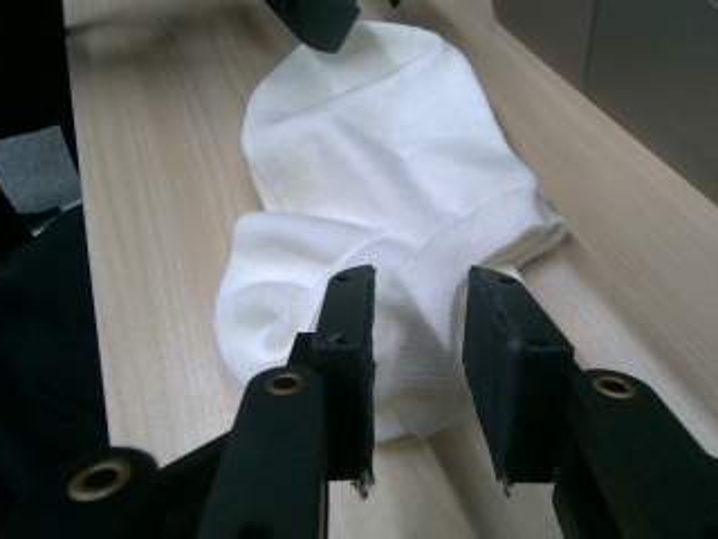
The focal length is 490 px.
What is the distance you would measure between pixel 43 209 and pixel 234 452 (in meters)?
1.463

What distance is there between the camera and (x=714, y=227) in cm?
13.8

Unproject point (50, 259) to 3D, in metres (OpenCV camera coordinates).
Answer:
(-0.173, -0.006, 0.276)

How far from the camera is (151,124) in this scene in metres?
0.226

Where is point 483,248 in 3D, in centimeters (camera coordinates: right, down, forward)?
(2.8, -0.5, 10.9)

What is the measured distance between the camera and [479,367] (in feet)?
0.282

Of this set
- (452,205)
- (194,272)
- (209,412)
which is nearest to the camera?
(452,205)

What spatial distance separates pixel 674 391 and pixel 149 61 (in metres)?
0.271

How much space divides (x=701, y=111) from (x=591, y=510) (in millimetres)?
117

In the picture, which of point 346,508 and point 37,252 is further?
point 37,252

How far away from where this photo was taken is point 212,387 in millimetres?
152

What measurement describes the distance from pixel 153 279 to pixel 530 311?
0.143 m

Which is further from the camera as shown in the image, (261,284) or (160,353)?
(160,353)

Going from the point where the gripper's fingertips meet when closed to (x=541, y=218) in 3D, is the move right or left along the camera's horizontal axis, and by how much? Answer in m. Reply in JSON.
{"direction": "right", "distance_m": 0.031}

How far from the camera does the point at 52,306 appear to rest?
0.866ft

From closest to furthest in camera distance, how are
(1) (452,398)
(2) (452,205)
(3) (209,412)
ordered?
(1) (452,398) → (2) (452,205) → (3) (209,412)

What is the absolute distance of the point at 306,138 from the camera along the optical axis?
15.6 centimetres

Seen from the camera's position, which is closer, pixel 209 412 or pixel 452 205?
pixel 452 205

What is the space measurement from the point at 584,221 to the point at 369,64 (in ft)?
0.311

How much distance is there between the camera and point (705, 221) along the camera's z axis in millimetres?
140

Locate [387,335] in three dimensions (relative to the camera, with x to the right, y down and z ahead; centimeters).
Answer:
(0.6, 1.3, 9.9)

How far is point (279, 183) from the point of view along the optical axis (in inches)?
6.42

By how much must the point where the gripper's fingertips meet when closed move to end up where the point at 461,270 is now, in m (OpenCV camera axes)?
(0.011, -0.008, -0.006)

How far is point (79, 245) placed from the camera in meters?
0.278

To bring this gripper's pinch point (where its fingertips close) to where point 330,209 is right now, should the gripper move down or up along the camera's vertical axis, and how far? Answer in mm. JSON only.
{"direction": "up", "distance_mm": 26}

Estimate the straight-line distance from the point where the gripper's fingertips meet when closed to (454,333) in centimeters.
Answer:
1.5

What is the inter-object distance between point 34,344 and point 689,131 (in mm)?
302
